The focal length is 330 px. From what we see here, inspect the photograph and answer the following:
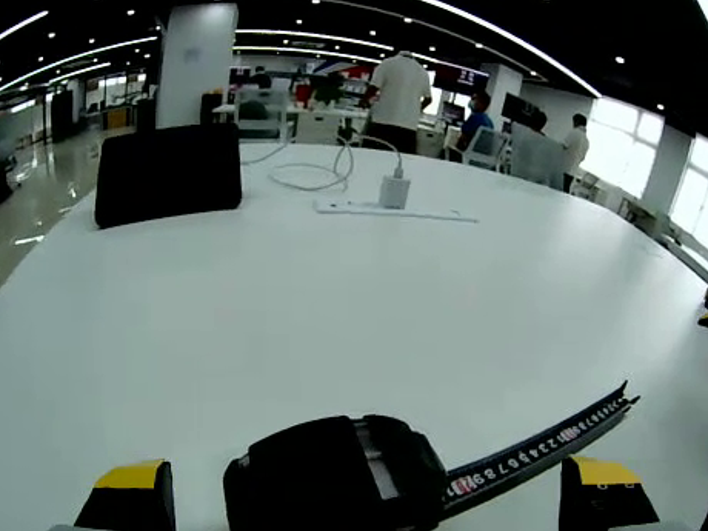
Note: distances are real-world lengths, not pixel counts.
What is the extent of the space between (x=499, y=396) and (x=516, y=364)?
0.048m

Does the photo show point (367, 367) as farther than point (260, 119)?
No

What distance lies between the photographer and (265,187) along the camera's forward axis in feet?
1.822

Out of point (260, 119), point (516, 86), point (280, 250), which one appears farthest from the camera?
point (516, 86)

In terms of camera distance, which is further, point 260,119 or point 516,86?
point 516,86

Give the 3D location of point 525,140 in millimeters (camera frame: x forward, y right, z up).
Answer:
(1422, 848, 664)

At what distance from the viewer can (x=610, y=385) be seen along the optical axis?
9.17 inches

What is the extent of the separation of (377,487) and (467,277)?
0.326m

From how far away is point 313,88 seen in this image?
3.509m

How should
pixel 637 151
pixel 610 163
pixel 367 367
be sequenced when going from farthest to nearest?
1. pixel 610 163
2. pixel 637 151
3. pixel 367 367

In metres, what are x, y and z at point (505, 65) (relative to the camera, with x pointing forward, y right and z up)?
(5.047, 2.794, 4.040)

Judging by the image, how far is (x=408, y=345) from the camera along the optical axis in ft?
0.833

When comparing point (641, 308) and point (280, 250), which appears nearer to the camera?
point (280, 250)

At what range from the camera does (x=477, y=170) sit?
1.171m

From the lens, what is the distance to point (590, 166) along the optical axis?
15.272 ft

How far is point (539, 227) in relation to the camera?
2.137ft

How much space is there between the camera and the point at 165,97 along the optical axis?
13.406 ft

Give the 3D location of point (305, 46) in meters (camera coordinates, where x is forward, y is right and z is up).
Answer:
(5.349, -1.034, 4.306)

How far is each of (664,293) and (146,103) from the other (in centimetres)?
630.0

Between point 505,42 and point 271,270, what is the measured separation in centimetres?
601.3

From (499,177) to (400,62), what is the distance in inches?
90.37

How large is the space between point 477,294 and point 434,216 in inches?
9.17

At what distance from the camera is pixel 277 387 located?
20.1 centimetres
